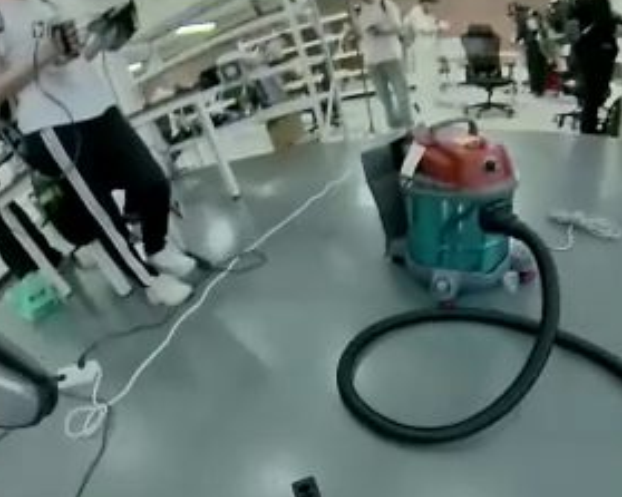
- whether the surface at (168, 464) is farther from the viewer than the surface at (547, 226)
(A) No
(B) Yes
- A
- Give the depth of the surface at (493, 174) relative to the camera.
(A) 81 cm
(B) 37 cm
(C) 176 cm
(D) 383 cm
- A
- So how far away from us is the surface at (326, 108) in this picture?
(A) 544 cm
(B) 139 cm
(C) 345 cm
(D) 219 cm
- C
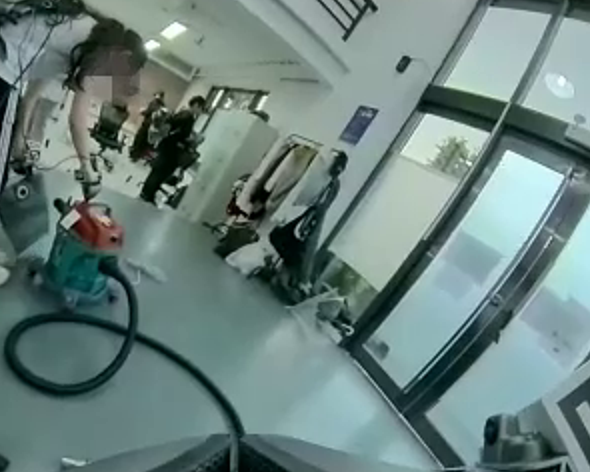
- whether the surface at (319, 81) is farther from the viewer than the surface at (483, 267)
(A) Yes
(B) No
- A
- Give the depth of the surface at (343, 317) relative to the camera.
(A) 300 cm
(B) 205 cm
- A
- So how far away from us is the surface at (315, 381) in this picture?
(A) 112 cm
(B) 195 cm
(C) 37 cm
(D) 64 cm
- B
